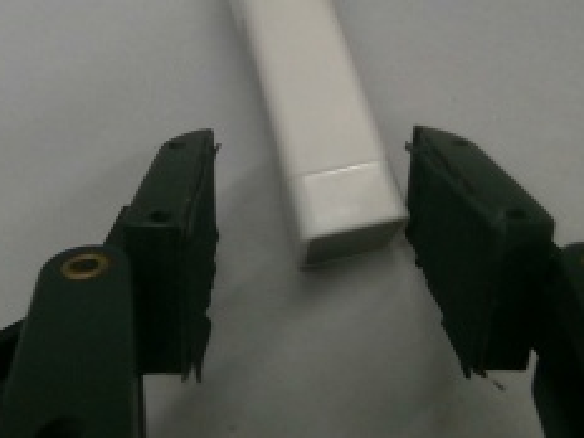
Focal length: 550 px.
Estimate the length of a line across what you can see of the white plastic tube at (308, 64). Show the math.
Physical size ≈ 1.9 cm
Edges: (261, 78), (348, 53)
Size in pixels = √((348 − 261)² + (78 − 53)²) = 91 px
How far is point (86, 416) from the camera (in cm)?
4.8
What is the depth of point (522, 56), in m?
0.134
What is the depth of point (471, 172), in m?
0.080
